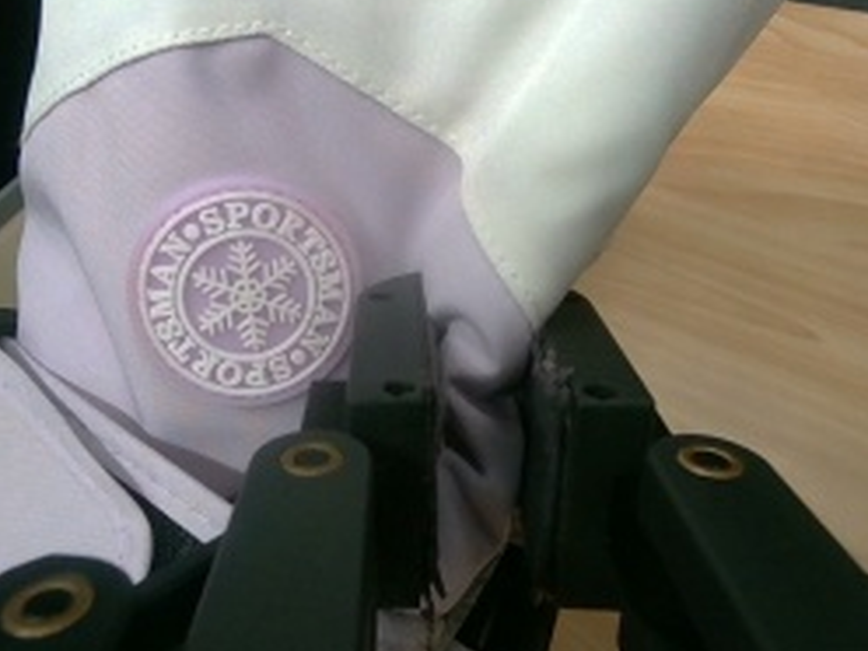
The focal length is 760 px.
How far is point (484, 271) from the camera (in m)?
0.095
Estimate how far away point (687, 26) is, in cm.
8.4
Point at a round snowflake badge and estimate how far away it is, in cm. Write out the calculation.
Position in the image: (250, 299)
Endpoints: (198, 387), (293, 196)
Size in pixels = sqrt((293 - 198)^2 + (387 - 196)^2) = 213 px
Real size ≈ 2.8 cm
Distance = focal length * real size / size in pixels = 760 * 2.8 / 213 = 10.0 cm
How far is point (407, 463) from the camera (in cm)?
7.7
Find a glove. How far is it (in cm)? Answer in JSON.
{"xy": [386, 68], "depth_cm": 9.3}
